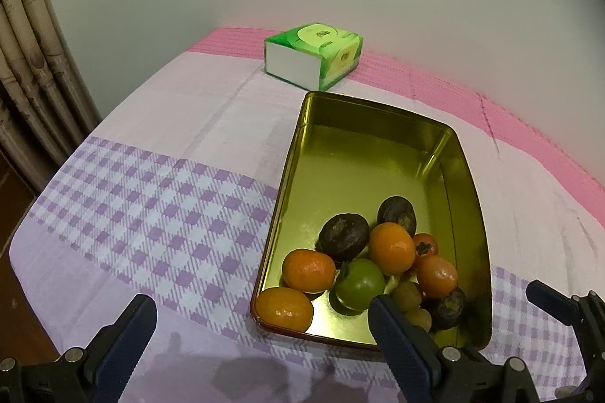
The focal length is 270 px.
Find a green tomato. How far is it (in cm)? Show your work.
Pixel: (360, 282)
Edge pixels: (339, 302), (376, 265)
Size in pixels = sqrt((376 - 339)^2 + (302 - 265)^2) = 52 px
Actual size: about 3.6 cm
Depth = focal length * actual size / size in pixels = 270 * 3.6 / 52 = 18.7 cm
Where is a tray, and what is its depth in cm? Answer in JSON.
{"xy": [355, 153], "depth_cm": 27.1}
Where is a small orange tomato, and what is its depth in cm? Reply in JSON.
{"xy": [436, 272], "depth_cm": 16.1}
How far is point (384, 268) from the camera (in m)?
0.179
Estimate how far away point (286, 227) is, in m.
0.227
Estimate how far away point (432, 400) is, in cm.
5.2
